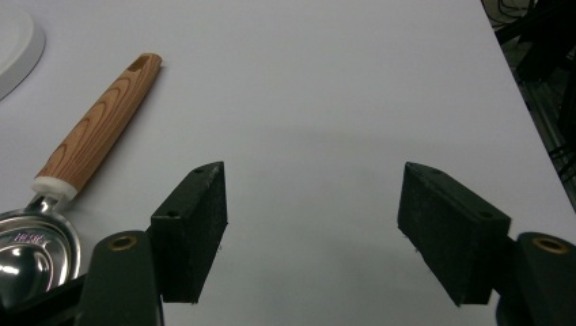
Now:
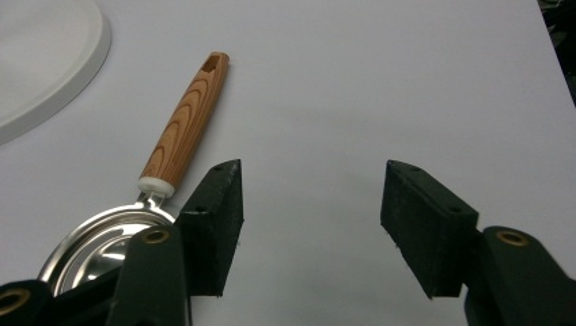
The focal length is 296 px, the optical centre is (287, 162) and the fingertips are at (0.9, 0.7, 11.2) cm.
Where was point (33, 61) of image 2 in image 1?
out of view
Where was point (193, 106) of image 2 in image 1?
[109, 104]
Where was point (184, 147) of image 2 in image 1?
[91, 145]
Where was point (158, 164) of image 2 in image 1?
[57, 163]
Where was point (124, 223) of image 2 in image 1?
[12, 229]
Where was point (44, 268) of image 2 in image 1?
out of view
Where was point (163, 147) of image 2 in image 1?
[66, 145]
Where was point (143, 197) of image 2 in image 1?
[39, 200]
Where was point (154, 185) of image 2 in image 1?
[50, 186]
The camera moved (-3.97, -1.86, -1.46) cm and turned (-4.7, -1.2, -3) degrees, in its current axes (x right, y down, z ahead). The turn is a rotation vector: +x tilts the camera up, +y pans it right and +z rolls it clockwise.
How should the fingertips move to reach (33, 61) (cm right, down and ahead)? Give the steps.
Match in image 1: out of view, so can't triangulate
Estimated depth ≈ 22.9 cm
Right of the camera ≈ -19.8 cm
Down from the camera ≈ -7.9 cm
From the fingertips = (right, down, depth) - fingertips = (-19.8, -7.9, 22.9) - (0.9, 0.7, 11.2) = (-20.7, -8.6, 11.7) cm
Would closing now pinch that exact spot? no
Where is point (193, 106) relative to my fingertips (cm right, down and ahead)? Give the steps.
Match in image 1: (109, 104)
Lens distortion: small
Corrected for the turn = (109, 104) rotated by (4.7, 1.2, 3) degrees = (118, 70)
Shift in x = 118 - 193 = -75 px
Pixels from centre = 118 - 287 = -169 px
Depth = (focal length · move right - pixels from centre · move ahead) / shift = (296 · (-3.97) - (-169) · (-1.46)) / (-75) = (-1175.12 - 246.74) / (-75) = -1421.86 / (-75) = 19.0 cm
Right of the camera = (x - centre x) · depth / focal length = (193 - 287) · 19.0 / 296 = -6.0 cm
Down from the camera = (y - centre y) · depth / focal length = (106 - 162) · 19.0 / 296 = -3.6 cm
From the fingertips = (right, down, depth) - fingertips = (-6.0, -3.6, 19.0) - (0.9, 0.7, 11.2) = (-6.9, -4.3, 7.8) cm
Would closing now pinch that exact spot? no
